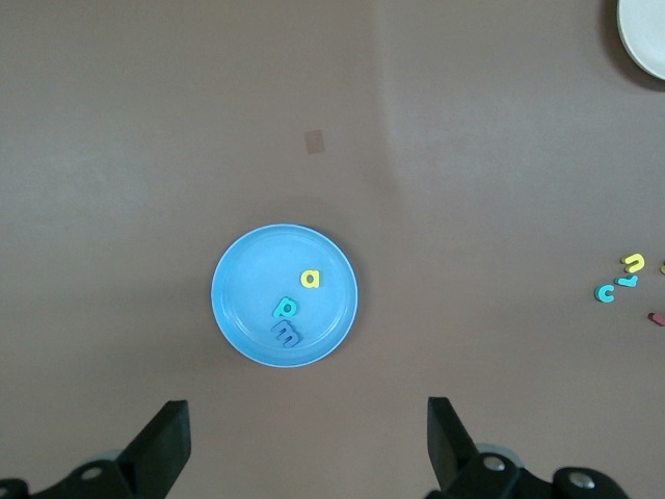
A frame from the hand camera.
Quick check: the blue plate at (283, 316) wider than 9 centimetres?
yes
